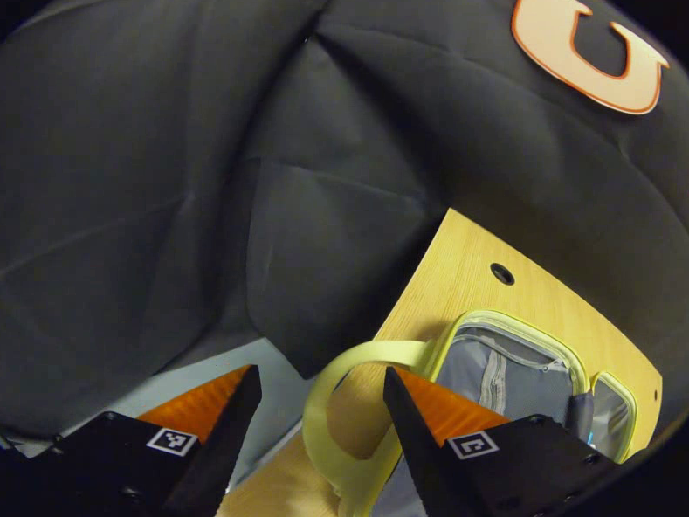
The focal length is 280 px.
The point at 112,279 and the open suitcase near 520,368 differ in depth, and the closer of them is the open suitcase near 520,368.
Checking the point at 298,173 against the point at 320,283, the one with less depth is the point at 298,173.
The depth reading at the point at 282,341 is 37.7 inches.
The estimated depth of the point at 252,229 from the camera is 26.3 inches.
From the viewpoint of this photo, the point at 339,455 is 5.5 inches away.
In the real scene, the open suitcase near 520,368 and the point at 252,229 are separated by 25.2 inches, point to point.
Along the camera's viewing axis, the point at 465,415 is 3.5 inches out.
